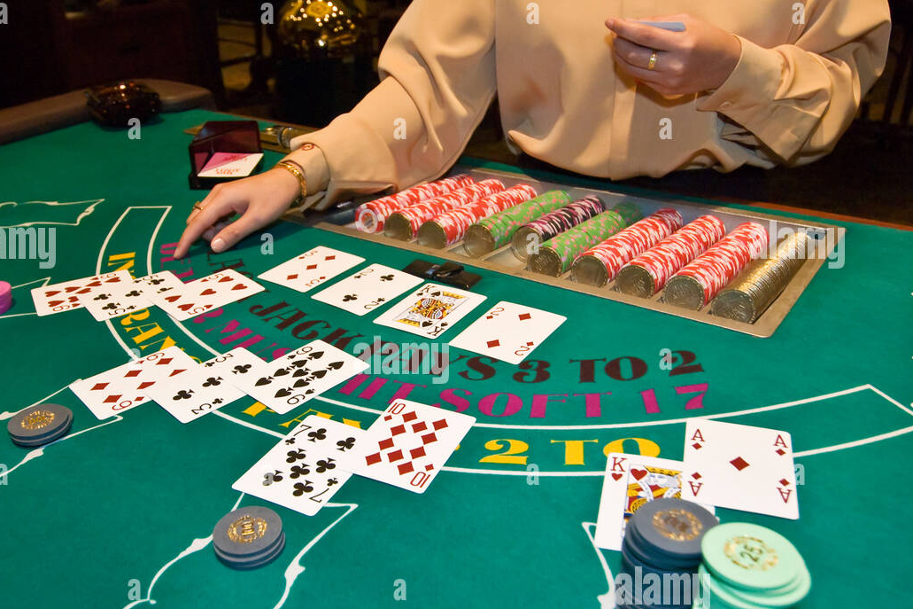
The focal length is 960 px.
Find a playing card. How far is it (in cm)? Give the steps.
Position in the image: (298, 375)
Endpoints: (243, 391), (359, 358)
Span in pixels = sqrt((359 - 243)**2 + (391 - 358)**2) = 121 px
Real span ~ 7.5 cm
Distance from the camera = focal length * real span / span in pixels = 960 * 7.5 / 121 = 59.5 cm
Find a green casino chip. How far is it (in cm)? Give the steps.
Position in the image: (750, 556)
Endpoints: (700, 543), (800, 570)
Span in pixels = sqrt((800 - 700)**2 + (570 - 543)**2) = 104 px
Real span ~ 4.2 cm
Distance from the camera = focal length * real span / span in pixels = 960 * 4.2 / 104 = 38.8 cm
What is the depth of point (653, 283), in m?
0.647
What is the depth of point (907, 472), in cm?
49.4
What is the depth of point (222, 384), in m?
0.590
